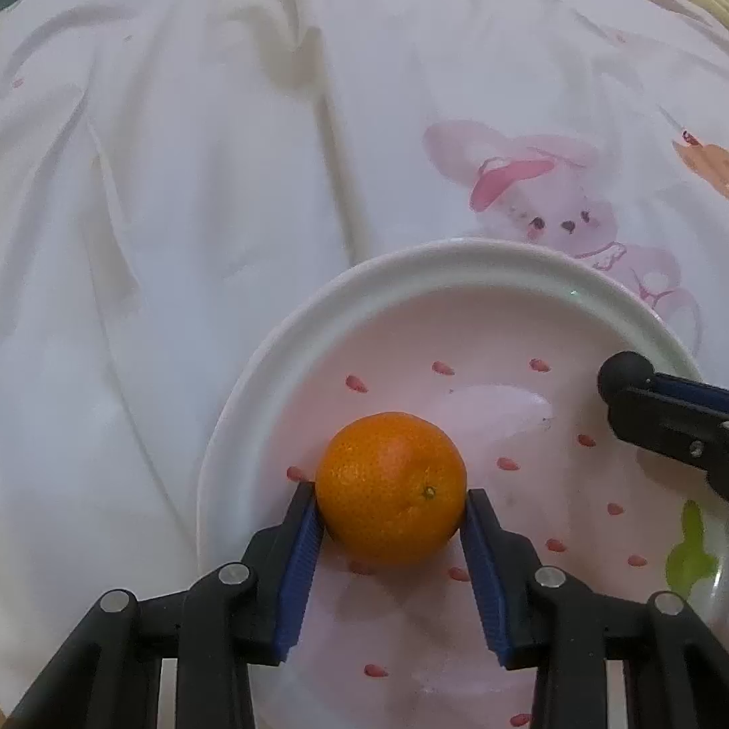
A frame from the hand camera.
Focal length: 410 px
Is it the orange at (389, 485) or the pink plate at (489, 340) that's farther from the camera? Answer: the pink plate
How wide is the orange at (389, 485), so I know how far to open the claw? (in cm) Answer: ~4.2 cm
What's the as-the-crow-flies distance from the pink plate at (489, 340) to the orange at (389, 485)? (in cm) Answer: ~7.5 cm
